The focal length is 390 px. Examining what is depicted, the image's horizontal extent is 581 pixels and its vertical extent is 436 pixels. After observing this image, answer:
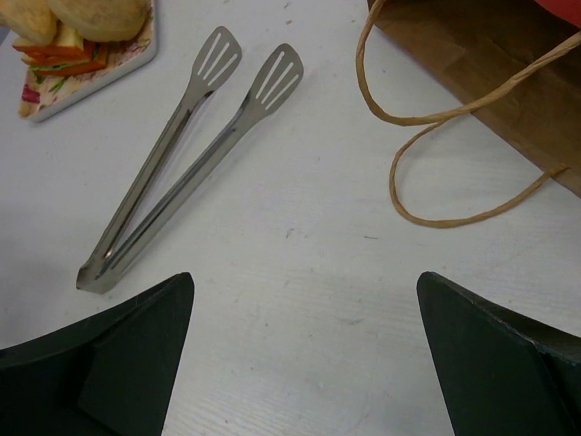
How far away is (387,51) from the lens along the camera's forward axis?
1.086ft

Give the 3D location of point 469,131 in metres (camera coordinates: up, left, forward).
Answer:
(0.061, -0.126, 0.271)

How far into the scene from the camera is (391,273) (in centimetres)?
25.5

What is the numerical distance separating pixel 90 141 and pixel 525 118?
17.10 inches

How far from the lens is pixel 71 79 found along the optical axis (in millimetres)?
523

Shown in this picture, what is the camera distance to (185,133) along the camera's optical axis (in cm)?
39.3

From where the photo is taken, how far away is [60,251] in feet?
1.306

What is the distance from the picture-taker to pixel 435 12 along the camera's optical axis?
0.319 m

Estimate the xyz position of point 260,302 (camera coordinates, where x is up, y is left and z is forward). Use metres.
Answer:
(-0.061, 0.021, 0.285)

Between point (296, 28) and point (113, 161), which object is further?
point (113, 161)

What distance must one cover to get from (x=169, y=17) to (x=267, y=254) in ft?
1.205

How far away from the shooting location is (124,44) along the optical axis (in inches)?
19.90

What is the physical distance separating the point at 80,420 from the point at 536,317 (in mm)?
223

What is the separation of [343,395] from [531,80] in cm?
24.6

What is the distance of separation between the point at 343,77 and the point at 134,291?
0.256 meters

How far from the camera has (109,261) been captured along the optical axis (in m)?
0.342

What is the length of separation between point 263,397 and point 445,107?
24.1 centimetres

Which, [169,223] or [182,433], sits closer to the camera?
[182,433]

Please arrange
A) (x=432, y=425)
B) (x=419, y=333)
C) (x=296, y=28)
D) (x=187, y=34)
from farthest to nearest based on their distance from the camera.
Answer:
(x=187, y=34) > (x=296, y=28) > (x=419, y=333) > (x=432, y=425)

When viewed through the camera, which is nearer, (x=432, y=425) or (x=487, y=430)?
(x=487, y=430)

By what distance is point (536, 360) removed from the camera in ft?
0.236

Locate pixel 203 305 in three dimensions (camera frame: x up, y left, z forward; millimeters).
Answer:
(-67, 66, 304)

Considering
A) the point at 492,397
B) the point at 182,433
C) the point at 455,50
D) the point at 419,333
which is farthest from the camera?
the point at 455,50
